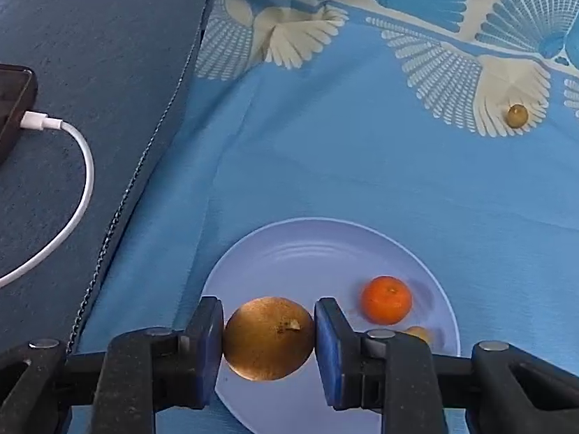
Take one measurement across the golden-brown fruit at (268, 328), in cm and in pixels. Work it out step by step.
Actual size ≈ 2.3 cm
Endpoints: (268, 297), (268, 381)
Size in pixels = 381 - 297 = 84 px
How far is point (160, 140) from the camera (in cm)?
44.3
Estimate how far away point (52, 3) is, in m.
0.335
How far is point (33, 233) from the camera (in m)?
0.241
